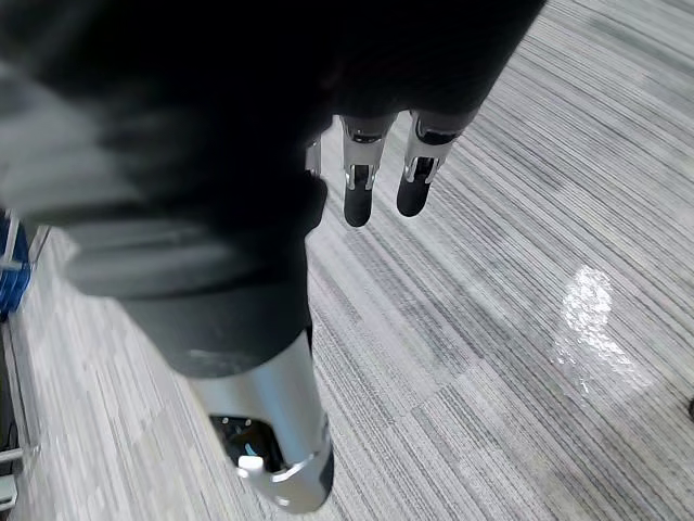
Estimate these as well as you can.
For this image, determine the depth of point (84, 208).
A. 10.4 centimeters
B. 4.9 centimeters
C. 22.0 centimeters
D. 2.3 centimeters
B
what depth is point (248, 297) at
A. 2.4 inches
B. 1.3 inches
A
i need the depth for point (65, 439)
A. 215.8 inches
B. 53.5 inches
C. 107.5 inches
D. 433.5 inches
B
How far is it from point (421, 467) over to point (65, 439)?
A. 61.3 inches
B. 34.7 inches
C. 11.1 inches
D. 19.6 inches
A
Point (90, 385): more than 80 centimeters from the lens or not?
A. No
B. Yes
B
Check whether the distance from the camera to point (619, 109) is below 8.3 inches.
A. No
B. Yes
A
